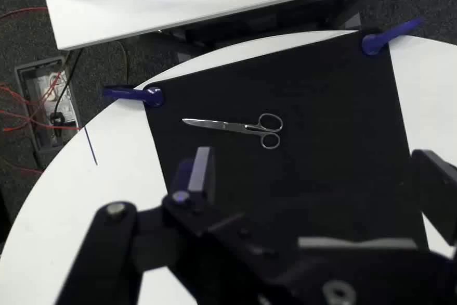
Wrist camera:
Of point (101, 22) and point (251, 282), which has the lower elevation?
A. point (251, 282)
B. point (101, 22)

B

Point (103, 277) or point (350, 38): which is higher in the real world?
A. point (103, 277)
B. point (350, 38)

A

